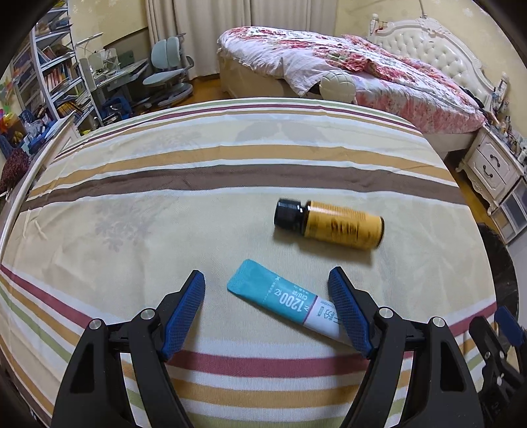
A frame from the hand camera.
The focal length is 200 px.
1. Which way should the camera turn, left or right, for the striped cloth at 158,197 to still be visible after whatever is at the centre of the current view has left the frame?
Left.
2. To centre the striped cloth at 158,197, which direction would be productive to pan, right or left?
Left.
